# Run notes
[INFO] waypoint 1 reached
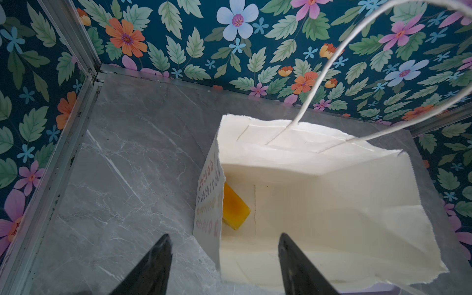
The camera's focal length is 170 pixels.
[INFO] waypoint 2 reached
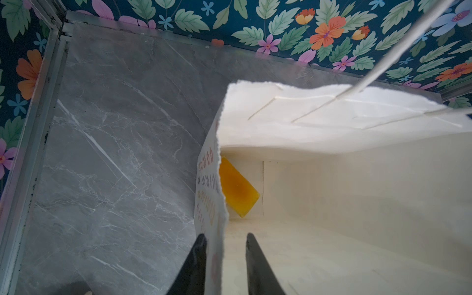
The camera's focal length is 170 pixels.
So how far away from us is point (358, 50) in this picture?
444 millimeters
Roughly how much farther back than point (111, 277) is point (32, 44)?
60 millimeters
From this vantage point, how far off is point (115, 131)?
308 millimeters
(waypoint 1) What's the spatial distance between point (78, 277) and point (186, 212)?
198 millimeters
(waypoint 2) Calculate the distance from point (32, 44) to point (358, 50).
752 millimeters
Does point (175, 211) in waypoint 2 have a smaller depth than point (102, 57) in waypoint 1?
yes
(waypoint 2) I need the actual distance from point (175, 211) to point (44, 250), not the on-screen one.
197 millimeters
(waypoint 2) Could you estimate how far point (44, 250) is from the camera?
251 millimeters
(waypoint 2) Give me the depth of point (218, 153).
86 millimeters
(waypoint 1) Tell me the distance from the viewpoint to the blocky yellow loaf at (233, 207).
308 millimeters
